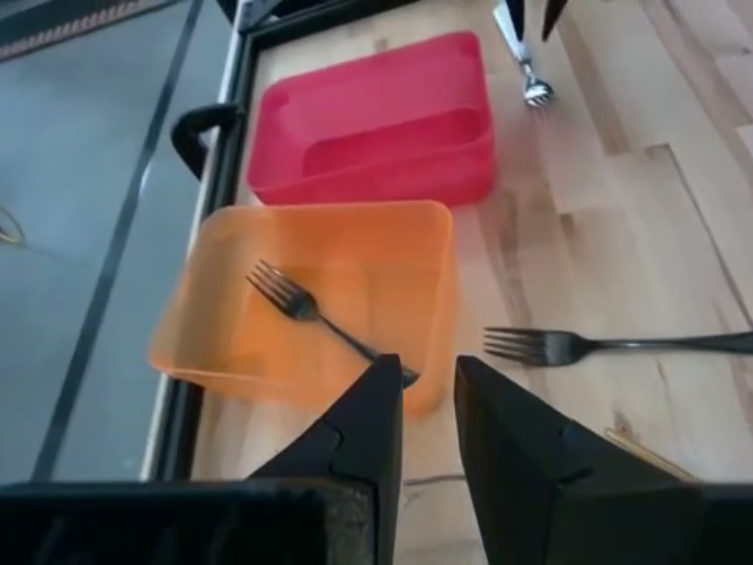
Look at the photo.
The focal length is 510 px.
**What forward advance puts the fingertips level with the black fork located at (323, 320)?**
243 mm

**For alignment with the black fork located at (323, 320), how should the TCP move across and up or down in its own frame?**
left by 54 mm, then down by 94 mm

